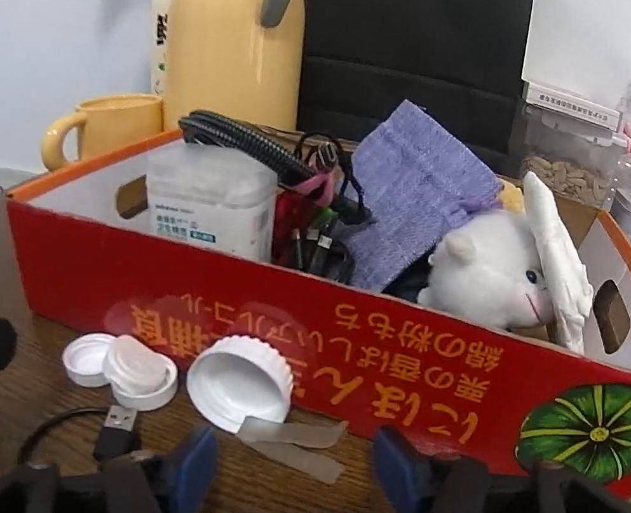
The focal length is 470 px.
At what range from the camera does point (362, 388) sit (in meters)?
0.173

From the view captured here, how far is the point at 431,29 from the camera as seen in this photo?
464 mm

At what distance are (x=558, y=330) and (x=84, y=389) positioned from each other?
21.6cm

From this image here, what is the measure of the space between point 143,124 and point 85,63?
19.22 inches

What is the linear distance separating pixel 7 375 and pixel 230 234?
133mm

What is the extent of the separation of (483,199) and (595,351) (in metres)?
0.110

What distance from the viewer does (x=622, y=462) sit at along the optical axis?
144 millimetres

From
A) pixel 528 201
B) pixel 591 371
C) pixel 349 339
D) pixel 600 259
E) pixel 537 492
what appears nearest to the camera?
pixel 537 492

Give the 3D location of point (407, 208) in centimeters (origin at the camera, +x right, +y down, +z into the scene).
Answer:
(5.0, -2.7, 25.5)

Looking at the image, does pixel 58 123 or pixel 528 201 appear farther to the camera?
pixel 58 123

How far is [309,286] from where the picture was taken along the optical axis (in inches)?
6.32

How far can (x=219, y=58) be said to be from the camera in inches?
16.04

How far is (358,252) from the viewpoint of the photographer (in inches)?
10.35

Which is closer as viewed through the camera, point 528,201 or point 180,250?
point 180,250

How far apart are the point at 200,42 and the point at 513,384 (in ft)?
1.299

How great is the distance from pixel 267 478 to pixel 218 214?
0.414ft

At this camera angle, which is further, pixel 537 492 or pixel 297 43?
pixel 297 43

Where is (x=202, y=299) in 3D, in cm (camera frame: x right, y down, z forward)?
(-4.4, 1.6, 18.1)

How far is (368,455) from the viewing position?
0.178 meters

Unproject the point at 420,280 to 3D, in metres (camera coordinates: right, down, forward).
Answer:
(0.057, 0.012, 0.253)

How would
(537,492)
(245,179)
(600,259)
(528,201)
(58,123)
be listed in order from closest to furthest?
(537,492) → (528,201) → (245,179) → (600,259) → (58,123)

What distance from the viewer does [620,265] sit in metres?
0.250

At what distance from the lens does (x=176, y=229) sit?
0.775 feet
